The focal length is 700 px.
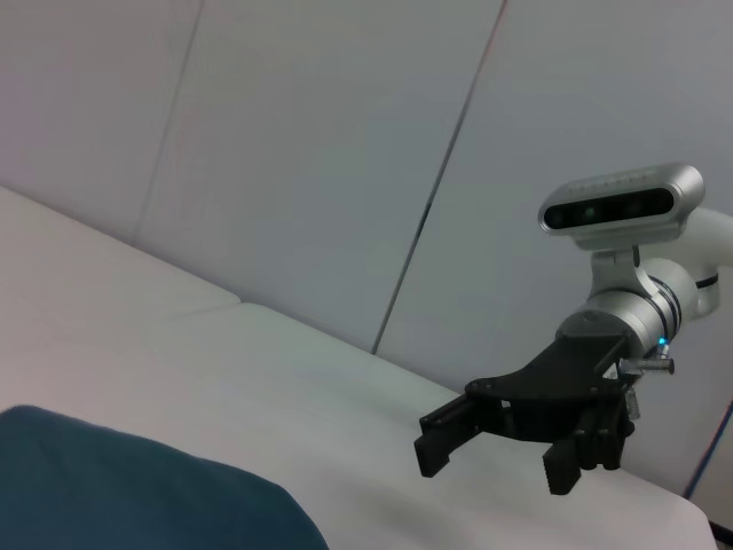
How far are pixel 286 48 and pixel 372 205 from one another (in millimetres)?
232

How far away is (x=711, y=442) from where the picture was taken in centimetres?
78.7

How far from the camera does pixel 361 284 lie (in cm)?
89.6

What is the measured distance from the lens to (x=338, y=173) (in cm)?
89.4

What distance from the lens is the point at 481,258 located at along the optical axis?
33.44 inches

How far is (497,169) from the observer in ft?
2.740

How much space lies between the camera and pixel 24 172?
1.038 metres

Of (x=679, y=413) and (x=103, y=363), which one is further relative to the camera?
(x=679, y=413)

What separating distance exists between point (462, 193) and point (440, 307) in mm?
144

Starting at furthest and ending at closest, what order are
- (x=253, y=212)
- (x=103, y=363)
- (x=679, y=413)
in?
(x=253, y=212) → (x=679, y=413) → (x=103, y=363)

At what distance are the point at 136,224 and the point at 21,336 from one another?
0.423m

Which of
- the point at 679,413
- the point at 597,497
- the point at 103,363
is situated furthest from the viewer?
the point at 679,413

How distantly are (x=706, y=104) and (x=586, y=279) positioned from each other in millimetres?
225

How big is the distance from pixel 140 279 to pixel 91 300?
0.429ft

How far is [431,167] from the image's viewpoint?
0.858 meters

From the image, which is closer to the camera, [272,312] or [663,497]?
[663,497]

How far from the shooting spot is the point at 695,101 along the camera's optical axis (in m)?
0.767

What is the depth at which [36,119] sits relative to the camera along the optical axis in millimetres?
1024

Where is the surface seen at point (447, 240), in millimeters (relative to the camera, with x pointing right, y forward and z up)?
(109, 860, 49)

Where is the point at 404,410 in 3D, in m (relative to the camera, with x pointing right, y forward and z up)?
(0.048, 0.729, -0.137)

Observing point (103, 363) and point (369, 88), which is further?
point (369, 88)

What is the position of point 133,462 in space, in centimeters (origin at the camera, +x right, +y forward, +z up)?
(-11.5, 35.9, -9.3)

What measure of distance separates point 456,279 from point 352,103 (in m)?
0.257
